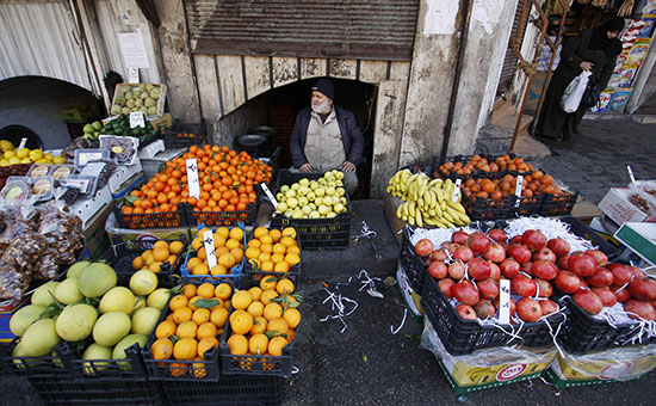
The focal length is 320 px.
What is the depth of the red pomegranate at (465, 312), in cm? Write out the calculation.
Edge pixels: (455, 309), (476, 315)
Real size ≈ 16.2 cm
Size in pixels = √((476 - 455)² + (315 - 309)²) = 22 px
Depth = focal length × real size / size in pixels = 320 × 16.2 / 22 = 235.6 cm
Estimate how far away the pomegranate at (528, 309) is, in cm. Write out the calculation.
Edge pixels: (516, 310), (542, 310)
Real size ≈ 19.1 cm
Size in pixels = 542 - 516 = 26 px
Depth = focal length × real size / size in pixels = 320 × 19.1 / 26 = 235.1 cm
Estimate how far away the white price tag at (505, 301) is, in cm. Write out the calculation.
Edge pixels: (505, 279), (504, 324)
Real size ≈ 33.7 cm
Size in pixels = √((505 - 504)² + (324 - 279)²) = 45 px
Depth = focal length × real size / size in pixels = 320 × 33.7 / 45 = 239.6 cm
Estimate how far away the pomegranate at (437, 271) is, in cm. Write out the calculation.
Edge pixels: (428, 269), (447, 269)
Real size ≈ 16.2 cm
Size in pixels = 447 - 428 = 19 px
Depth = focal length × real size / size in pixels = 320 × 16.2 / 19 = 272.8 cm
